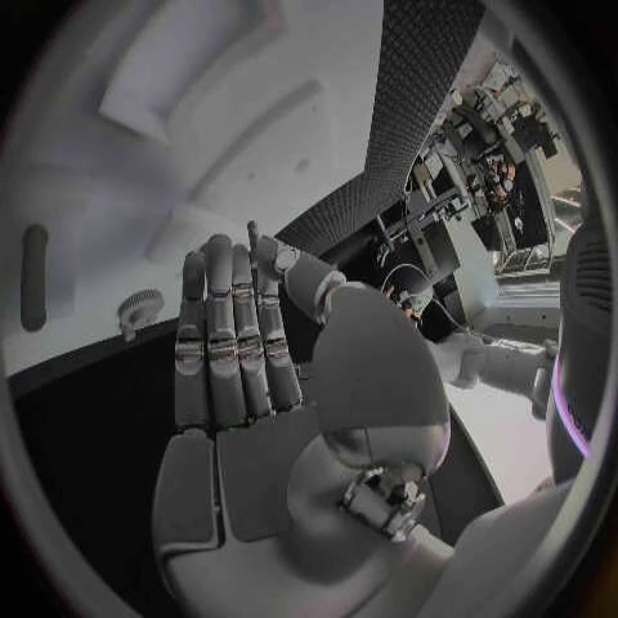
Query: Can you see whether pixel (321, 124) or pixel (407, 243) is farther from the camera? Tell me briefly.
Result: Pixel (407, 243) lies farther out.
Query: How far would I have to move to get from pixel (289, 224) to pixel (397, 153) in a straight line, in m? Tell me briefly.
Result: Somewhere around 0.20 m.
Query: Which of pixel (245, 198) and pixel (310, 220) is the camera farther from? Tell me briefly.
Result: Pixel (310, 220), I'd say.
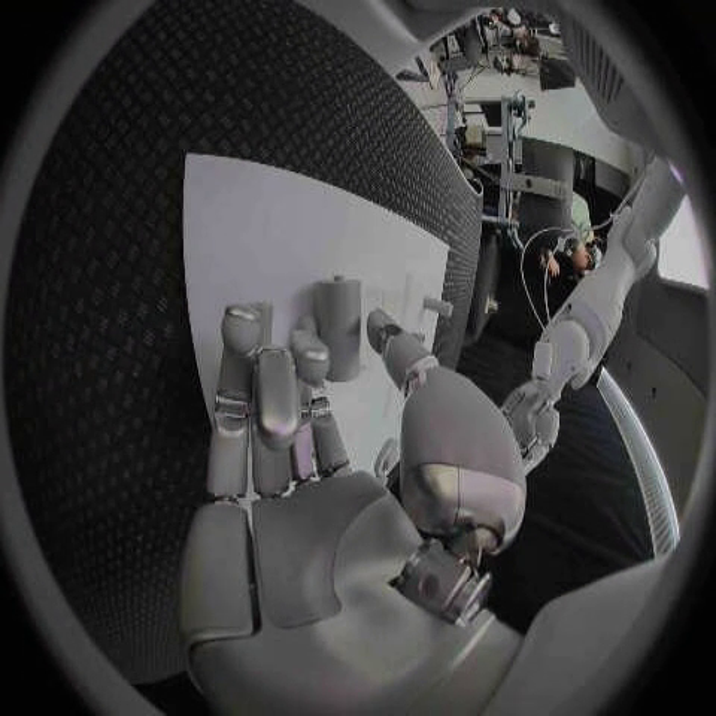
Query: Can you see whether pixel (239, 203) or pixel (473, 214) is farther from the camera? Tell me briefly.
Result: Pixel (473, 214) lies farther out.
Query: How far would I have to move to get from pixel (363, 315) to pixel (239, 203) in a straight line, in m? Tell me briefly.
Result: Somewhere around 0.13 m.
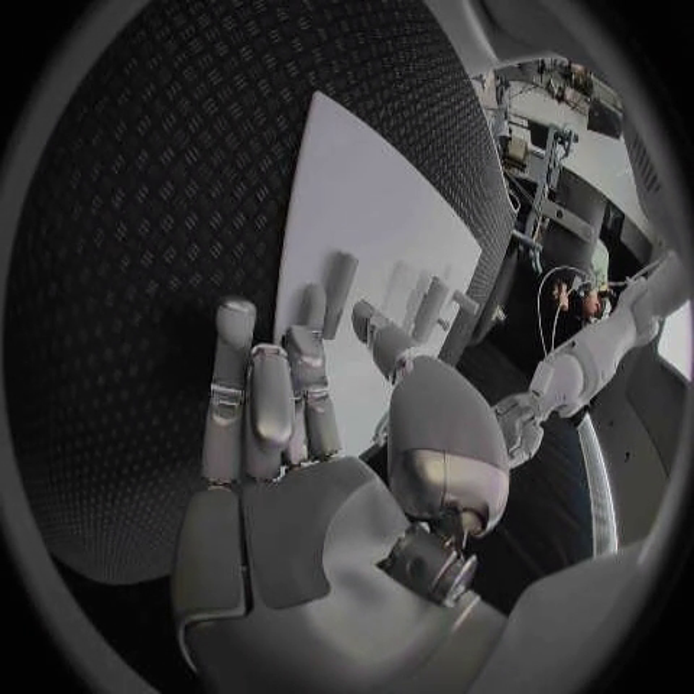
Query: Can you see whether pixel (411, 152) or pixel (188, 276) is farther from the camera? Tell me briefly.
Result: Pixel (411, 152) lies farther out.
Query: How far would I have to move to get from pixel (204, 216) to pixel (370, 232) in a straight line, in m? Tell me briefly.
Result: Somewhere around 0.11 m.
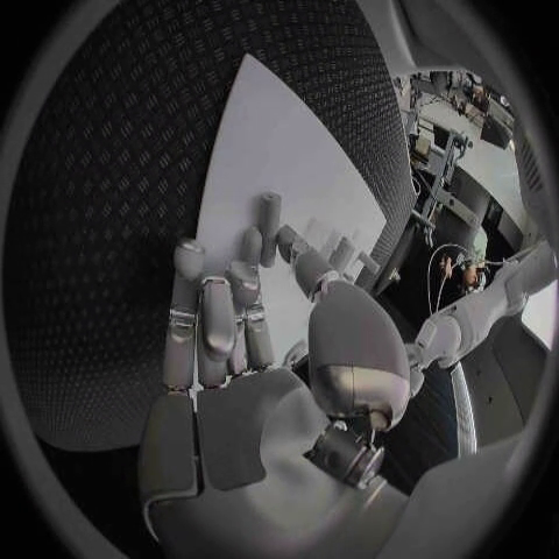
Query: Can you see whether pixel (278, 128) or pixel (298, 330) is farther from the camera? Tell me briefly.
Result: Pixel (298, 330) lies farther out.
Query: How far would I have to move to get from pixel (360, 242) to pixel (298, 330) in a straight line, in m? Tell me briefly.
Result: Somewhere around 0.18 m.
